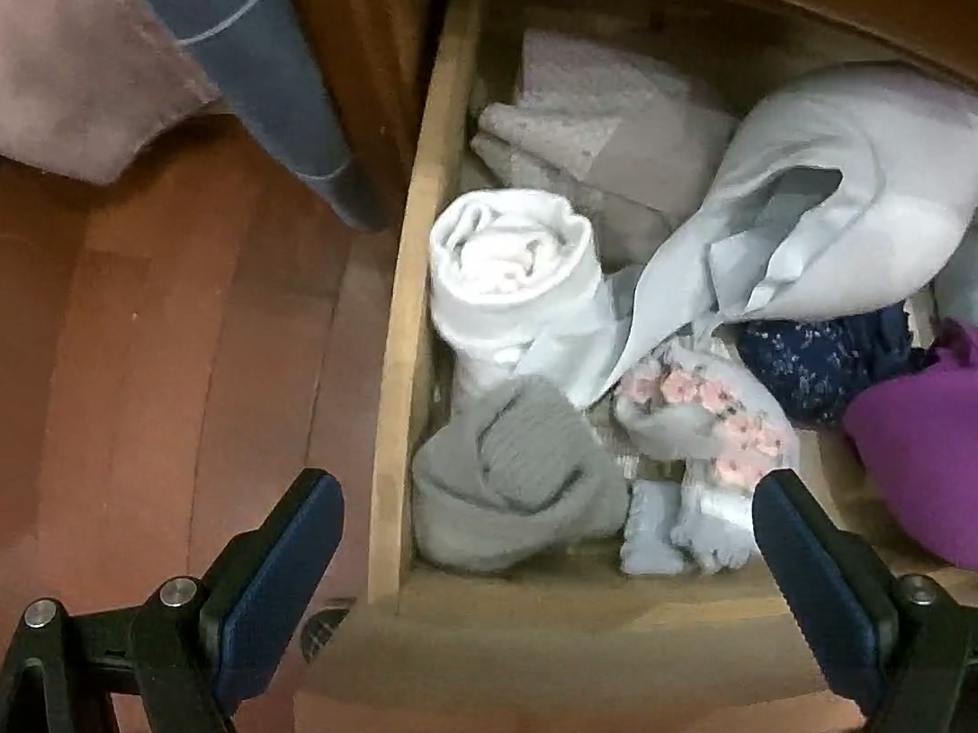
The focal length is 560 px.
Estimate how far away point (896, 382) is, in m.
0.19
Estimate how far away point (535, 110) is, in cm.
22.2
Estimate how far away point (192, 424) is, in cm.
46.2
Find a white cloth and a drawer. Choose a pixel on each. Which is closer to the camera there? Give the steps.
White cloth: pixel (518, 281), depth ~ 16.9 cm
Drawer: pixel (559, 663), depth ~ 13.3 cm
Depths: 13.3 < 16.9
Closer: drawer
